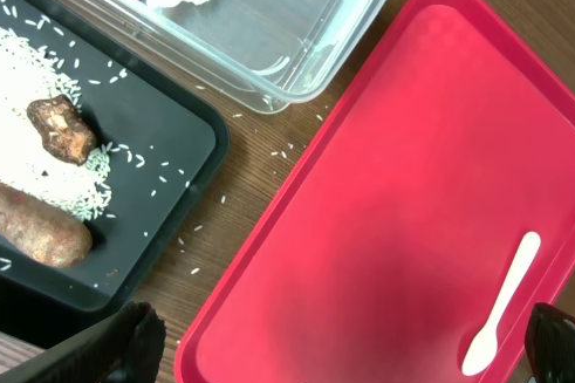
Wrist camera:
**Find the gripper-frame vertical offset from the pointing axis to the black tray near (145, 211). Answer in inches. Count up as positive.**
-2.6

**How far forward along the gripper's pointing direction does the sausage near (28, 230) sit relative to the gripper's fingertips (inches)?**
5.0

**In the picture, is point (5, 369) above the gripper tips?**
No.

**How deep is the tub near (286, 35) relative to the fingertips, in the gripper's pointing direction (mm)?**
245

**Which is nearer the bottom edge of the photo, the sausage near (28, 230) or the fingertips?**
The fingertips.

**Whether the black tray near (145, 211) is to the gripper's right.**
No.

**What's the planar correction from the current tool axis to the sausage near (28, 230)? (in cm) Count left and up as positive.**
19.5, -5.3

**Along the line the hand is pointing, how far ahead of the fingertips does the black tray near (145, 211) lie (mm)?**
172

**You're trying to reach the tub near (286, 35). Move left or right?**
left

